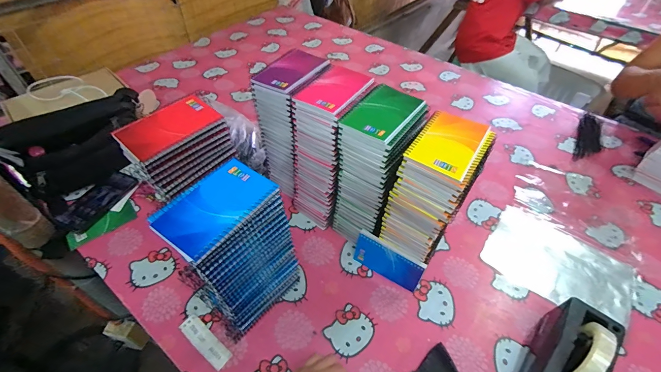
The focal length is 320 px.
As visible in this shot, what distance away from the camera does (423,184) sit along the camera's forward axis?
442mm

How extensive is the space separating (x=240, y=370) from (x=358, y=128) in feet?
1.397

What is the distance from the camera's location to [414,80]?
1096 millimetres

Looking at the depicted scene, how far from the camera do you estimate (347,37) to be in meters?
1.313

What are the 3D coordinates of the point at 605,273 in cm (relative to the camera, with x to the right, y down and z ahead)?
(55.1, 17.5, 62.6)

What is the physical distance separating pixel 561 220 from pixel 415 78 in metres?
0.644

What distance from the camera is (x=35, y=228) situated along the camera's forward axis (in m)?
0.619

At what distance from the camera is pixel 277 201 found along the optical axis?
0.414 metres

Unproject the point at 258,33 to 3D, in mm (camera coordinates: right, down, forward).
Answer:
(-291, -618, 1288)

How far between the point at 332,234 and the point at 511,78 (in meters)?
1.504

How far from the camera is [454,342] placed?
537mm

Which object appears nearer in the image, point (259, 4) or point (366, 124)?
point (366, 124)

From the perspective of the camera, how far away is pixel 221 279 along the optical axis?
0.406 meters

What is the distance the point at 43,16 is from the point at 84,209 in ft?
2.267

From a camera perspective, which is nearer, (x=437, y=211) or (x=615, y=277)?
(x=437, y=211)

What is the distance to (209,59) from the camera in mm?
1150

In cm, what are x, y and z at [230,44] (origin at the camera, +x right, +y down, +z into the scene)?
(-39.7, -55.9, 125.8)

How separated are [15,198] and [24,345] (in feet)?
3.246

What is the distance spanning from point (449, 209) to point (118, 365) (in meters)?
1.392

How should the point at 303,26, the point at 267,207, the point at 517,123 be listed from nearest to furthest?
the point at 267,207
the point at 517,123
the point at 303,26

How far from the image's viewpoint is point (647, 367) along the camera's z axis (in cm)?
51.1

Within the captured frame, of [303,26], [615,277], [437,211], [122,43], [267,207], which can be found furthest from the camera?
[303,26]
